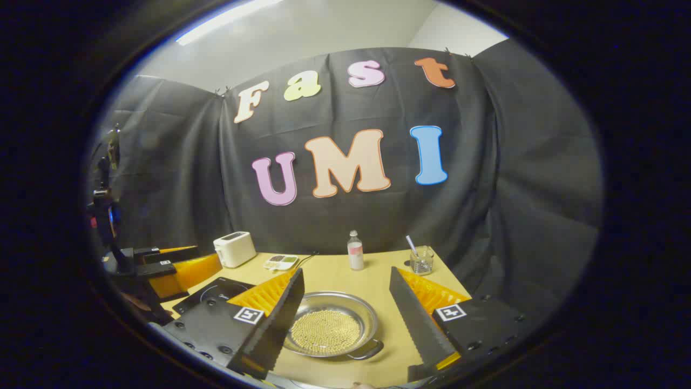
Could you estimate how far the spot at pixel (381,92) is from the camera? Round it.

67 centimeters.

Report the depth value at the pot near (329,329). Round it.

33 centimeters.

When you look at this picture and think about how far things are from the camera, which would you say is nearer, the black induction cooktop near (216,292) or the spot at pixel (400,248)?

The black induction cooktop near (216,292).

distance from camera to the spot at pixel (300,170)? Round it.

81 centimeters.

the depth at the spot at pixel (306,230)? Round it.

86 centimeters.

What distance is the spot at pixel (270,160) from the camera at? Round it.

83 centimeters.

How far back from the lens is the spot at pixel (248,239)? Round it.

78 centimeters.

